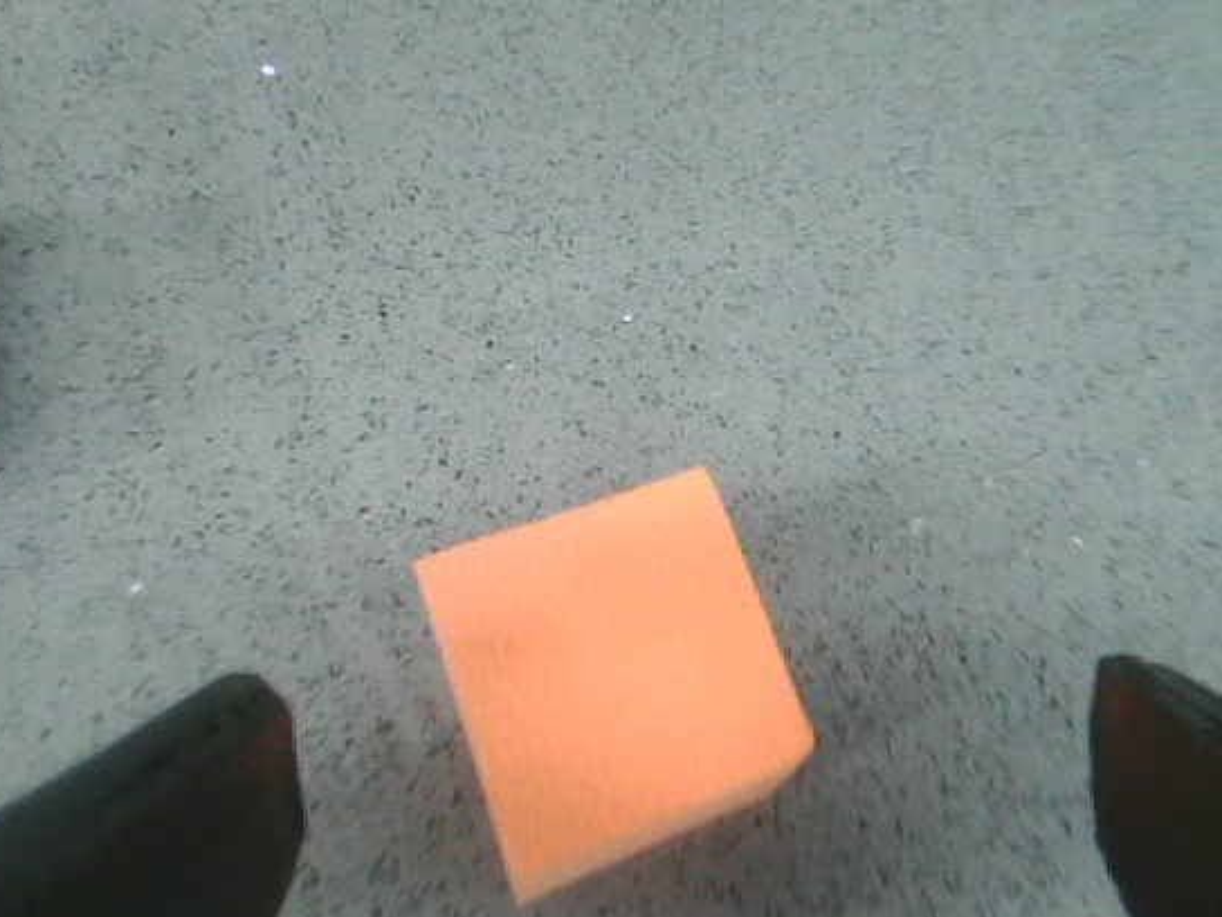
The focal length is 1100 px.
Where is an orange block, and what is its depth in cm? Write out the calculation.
Location: (630, 706)
Opposite edges: (563, 512), (670, 834)
Size in pixels = √((670 - 563)² + (834 - 512)²) = 339 px
Real size ≈ 6.1 cm
Depth = focal length · real size / size in pixels = 1100 · 6.1 / 339 = 19.8 cm
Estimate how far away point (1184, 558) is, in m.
0.29
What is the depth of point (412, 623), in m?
0.26
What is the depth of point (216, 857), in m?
0.08
